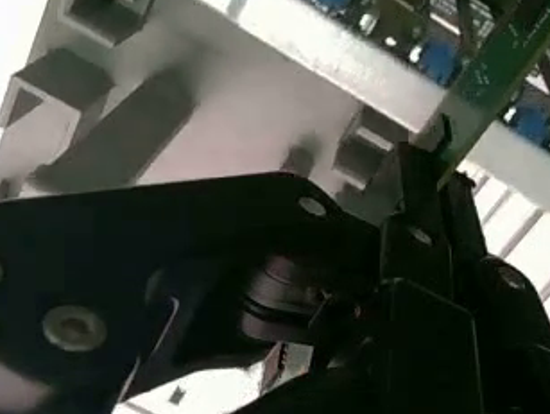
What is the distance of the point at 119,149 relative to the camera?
33.7cm

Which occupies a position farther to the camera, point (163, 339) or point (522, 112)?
point (522, 112)

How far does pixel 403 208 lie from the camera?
0.130 meters

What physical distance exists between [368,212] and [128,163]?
0.210 meters

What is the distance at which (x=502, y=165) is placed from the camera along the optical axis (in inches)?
8.28

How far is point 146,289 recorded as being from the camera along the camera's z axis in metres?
0.087

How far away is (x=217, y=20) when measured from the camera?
379mm

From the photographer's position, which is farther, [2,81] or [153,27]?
[2,81]

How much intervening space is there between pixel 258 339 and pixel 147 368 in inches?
0.77

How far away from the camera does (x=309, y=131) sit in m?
0.397

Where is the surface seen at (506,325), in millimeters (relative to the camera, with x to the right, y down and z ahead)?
(37, 19, 111)

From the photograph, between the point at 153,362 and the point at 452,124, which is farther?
the point at 452,124

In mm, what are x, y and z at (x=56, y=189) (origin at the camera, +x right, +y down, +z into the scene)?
(-82, -7, 286)

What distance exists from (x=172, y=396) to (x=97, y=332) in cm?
47.1

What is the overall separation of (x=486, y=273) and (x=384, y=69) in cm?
9.4

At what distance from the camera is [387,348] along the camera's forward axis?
3.35 inches

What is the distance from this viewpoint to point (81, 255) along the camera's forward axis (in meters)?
0.088

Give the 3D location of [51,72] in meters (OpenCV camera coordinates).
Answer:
(-0.116, -0.070, 0.396)

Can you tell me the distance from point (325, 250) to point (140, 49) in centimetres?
30.7

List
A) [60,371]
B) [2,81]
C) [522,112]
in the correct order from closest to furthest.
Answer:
1. [60,371]
2. [522,112]
3. [2,81]

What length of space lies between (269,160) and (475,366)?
325 mm

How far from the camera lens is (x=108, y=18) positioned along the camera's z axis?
37.1 centimetres

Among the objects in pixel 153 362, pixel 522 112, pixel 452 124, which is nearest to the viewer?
pixel 153 362
